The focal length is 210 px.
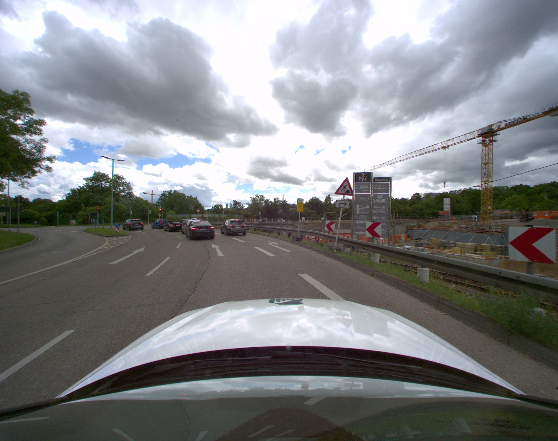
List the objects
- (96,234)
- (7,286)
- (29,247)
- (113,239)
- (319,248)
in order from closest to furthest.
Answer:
(7,286) → (319,248) → (29,247) → (113,239) → (96,234)

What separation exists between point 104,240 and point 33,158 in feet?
22.4

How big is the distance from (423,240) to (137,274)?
248 feet

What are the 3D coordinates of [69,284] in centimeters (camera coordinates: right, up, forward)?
(-539, -161, 528)

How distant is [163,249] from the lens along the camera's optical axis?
11.1m

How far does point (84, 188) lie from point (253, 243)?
65.7 meters

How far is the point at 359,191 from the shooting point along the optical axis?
8.47 metres

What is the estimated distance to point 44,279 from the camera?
18.7 feet

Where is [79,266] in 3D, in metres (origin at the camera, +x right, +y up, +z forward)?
(-7.17, -1.63, 7.35)

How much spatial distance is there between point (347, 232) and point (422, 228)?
2944cm

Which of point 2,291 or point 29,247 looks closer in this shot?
point 2,291

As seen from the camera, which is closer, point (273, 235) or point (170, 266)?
point (170, 266)

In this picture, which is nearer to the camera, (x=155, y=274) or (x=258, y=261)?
(x=155, y=274)

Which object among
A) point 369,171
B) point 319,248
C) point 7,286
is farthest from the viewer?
point 319,248

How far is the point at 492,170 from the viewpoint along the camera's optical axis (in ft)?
188

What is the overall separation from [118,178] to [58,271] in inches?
2630

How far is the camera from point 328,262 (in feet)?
23.3

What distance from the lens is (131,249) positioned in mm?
11428

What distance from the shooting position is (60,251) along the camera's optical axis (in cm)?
1144

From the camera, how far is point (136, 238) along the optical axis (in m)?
18.2

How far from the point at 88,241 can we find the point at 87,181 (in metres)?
55.0

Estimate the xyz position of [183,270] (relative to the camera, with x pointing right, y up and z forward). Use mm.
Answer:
(-3110, -1568, 6512)

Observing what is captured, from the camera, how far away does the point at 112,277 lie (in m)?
5.80
